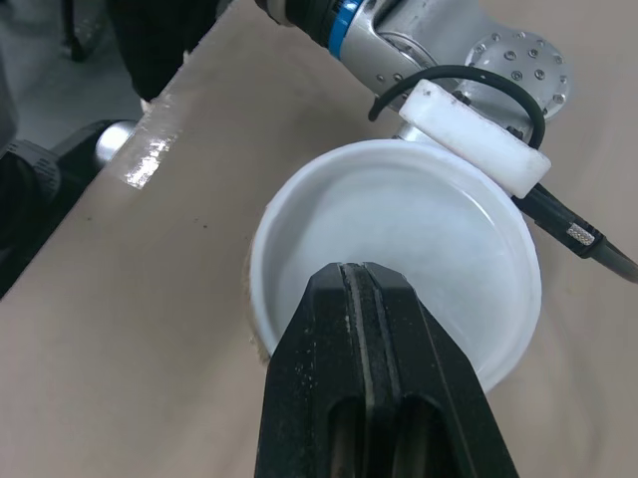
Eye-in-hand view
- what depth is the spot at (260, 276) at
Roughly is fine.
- 9 cm.
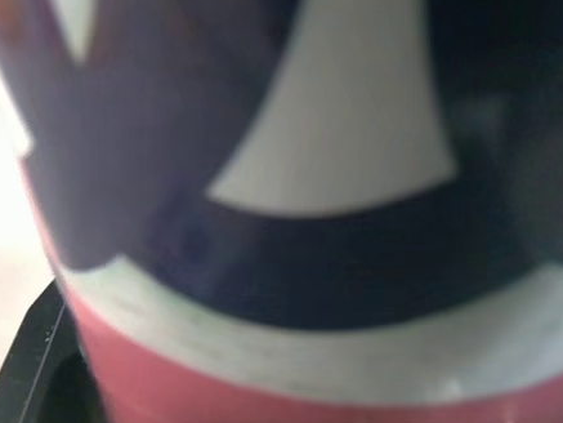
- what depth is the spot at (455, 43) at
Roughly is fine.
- 6 cm.
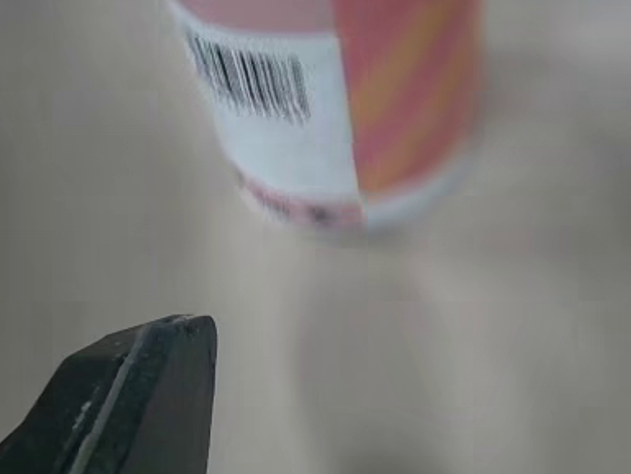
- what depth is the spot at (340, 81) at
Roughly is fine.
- 11 cm.
